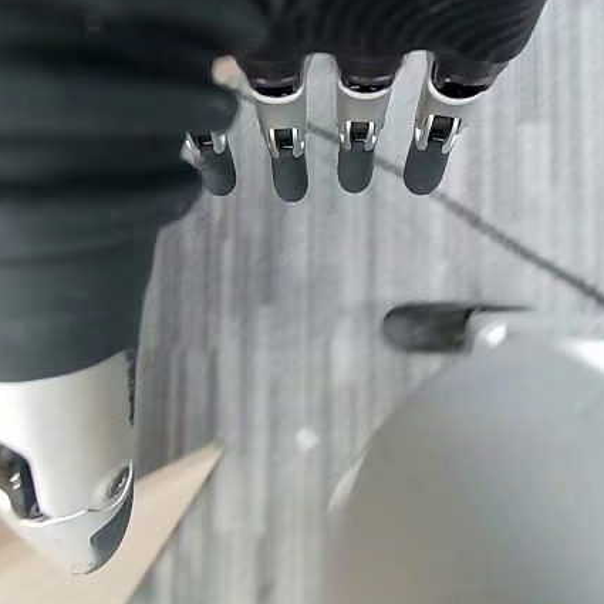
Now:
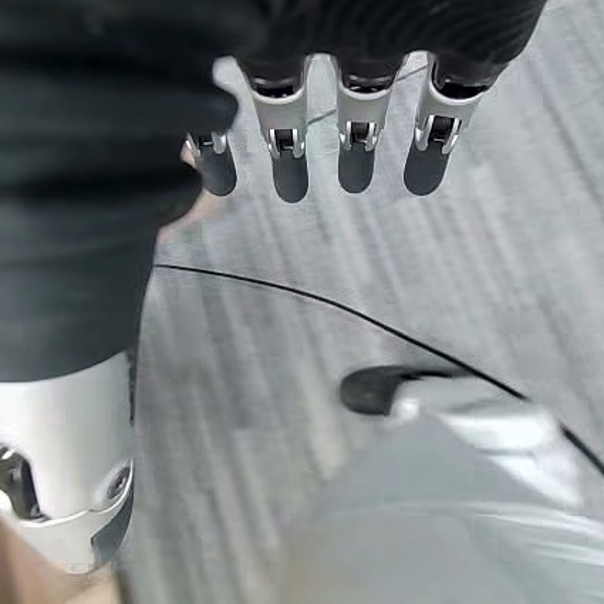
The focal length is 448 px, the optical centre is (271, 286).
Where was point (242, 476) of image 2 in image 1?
[245, 344]
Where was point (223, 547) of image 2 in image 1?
[205, 398]
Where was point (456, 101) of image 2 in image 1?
on the gripper
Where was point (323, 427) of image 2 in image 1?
[343, 328]
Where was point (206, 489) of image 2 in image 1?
[207, 342]
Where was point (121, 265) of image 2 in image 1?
on the gripper
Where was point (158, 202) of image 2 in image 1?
on the gripper
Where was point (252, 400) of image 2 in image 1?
[282, 277]
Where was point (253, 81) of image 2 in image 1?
on the gripper
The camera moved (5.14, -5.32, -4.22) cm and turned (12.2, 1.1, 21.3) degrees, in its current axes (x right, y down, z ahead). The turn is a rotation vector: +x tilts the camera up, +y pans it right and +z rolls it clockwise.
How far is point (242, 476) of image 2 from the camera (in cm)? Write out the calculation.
Match in image 1: (245, 344)
Lens distortion: small
Without the rotation = (245, 344) rotated by (-12.2, -1.1, -21.3) degrees = (277, 451)
Parallax in x = 277 - 242 = 35 px
Pixels from centre = 277 - 271 = 6 px
Depth = (focal length · move right - pixels from centre · move ahead) / parallax = (448 · 5.14 - 6 · (-4.22)) / 35 = (2302.72 - (-25.32)) / 35 = 2328.04 / 35 = 66.5 cm
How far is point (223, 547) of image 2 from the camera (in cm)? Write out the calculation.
Match in image 1: (205, 398)
Lens distortion: small
Without the rotation = (205, 398) rotated by (-12.2, -1.1, -21.3) degrees = (258, 525)
Parallax in x = 258 - 223 = 35 px
Pixels from centre = 258 - 271 = -13 px
Depth = (focal length · move right - pixels from centre · move ahead) / parallax = (448 · 5.14 - (-13) · (-4.22)) / 35 = (2302.72 - 54.86) / 35 = 2247.86 / 35 = 64.2 cm
